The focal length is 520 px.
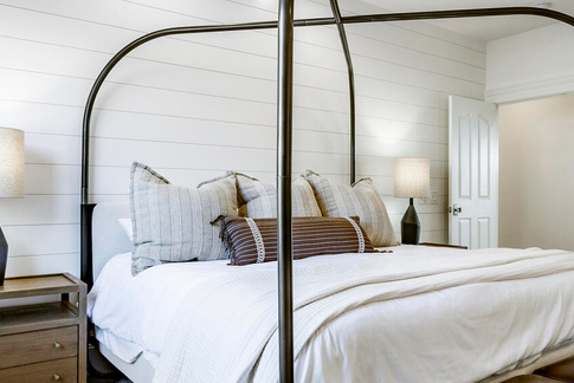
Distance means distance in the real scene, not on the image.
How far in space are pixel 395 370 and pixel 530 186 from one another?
5515mm

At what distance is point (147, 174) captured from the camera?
2879 millimetres

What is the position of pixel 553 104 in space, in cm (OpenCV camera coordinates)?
(324, -105, 606)

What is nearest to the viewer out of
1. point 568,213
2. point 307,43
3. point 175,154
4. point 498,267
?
point 498,267

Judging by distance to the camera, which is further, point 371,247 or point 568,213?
point 568,213

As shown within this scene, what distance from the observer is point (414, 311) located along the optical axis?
1.61m

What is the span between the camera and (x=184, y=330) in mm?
1785

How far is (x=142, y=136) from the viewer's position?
3.31 metres

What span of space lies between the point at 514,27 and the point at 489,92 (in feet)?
2.33

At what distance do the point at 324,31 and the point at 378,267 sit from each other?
2.53m

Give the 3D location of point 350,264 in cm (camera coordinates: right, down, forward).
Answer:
(31, 34, 239)

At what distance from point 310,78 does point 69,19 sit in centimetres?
174

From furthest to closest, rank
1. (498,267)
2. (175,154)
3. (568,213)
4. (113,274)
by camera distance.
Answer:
(568,213) → (175,154) → (113,274) → (498,267)

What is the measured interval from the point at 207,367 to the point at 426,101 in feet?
12.8

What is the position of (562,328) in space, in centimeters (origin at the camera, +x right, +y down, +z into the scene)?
(114, 56, 205)

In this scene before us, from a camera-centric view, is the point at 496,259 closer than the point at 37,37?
Yes

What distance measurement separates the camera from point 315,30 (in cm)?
410

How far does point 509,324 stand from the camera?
1854 mm

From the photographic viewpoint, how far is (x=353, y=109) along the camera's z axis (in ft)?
13.2

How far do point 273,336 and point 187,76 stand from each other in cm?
244

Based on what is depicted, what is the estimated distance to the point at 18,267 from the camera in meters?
2.91

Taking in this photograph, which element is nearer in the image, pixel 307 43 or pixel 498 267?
pixel 498 267

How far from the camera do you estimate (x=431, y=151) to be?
4.92 m
